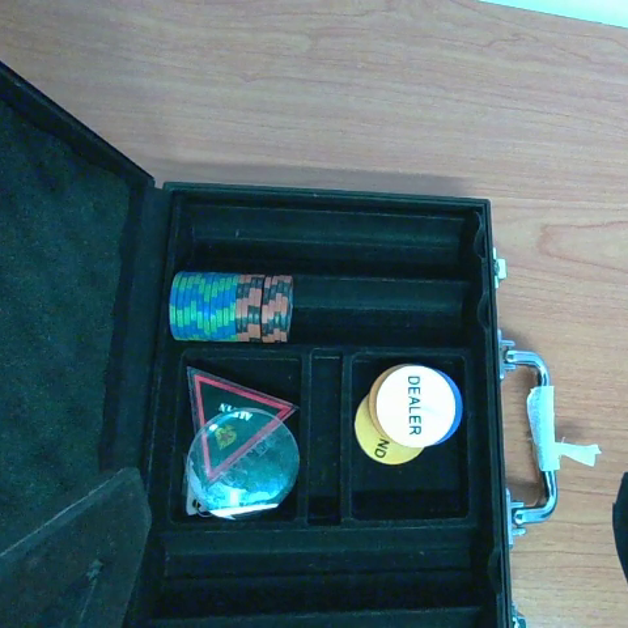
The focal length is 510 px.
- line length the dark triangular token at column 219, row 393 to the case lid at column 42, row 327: 3.8in
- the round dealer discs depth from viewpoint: 11.8in
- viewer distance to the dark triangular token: 11.7in
